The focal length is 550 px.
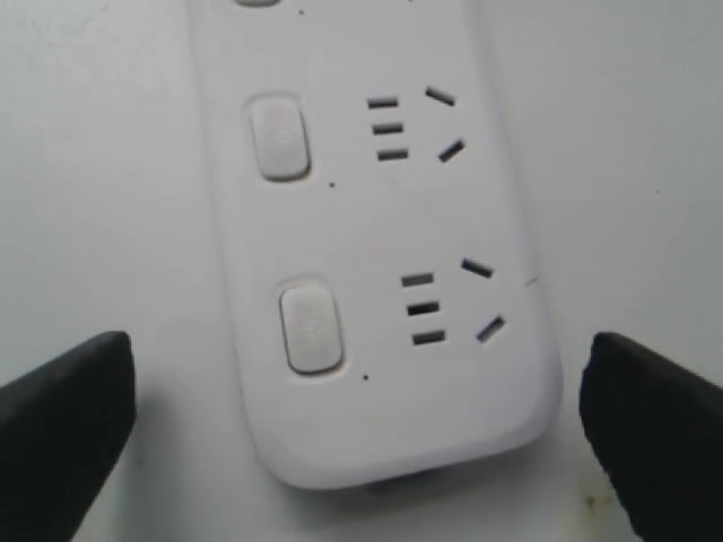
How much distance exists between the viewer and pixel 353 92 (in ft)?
0.417

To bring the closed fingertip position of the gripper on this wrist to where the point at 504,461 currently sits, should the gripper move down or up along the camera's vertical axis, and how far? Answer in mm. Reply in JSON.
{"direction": "down", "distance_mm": 25}

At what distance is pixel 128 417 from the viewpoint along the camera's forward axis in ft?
0.386

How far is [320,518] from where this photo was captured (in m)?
0.136

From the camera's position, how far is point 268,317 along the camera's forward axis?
0.113 m

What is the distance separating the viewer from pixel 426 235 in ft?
0.401

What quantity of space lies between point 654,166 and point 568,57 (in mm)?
44

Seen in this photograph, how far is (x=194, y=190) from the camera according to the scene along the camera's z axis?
5.81 inches

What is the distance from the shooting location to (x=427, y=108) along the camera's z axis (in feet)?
0.425

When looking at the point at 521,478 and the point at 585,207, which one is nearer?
the point at 521,478

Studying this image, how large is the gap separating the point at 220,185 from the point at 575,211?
107 mm

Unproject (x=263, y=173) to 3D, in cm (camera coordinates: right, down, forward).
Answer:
(-2.1, -1.6, 11.9)

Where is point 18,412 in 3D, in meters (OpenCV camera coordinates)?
(-0.050, 0.025, 0.083)

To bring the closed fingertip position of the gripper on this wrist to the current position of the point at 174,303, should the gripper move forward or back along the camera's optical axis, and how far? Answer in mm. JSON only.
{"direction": "forward", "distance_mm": 21}

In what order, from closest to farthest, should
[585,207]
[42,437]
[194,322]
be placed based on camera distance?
[42,437], [194,322], [585,207]

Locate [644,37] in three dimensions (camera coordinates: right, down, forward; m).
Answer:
(0.094, -0.069, 0.186)

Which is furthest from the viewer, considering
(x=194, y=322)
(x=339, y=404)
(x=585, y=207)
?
(x=585, y=207)

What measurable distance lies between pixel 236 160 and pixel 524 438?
85 millimetres

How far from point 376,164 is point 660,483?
0.081 metres

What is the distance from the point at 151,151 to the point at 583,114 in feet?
0.423

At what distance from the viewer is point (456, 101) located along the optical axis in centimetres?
13.1

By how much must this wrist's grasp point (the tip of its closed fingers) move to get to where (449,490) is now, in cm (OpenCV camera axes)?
(2.1, 3.1, 2.4)

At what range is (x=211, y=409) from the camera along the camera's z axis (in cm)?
13.7

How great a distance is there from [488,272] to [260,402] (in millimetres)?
56

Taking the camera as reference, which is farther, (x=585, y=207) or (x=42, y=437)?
(x=585, y=207)

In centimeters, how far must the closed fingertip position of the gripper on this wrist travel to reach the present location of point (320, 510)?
3.9

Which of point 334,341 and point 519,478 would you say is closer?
point 334,341
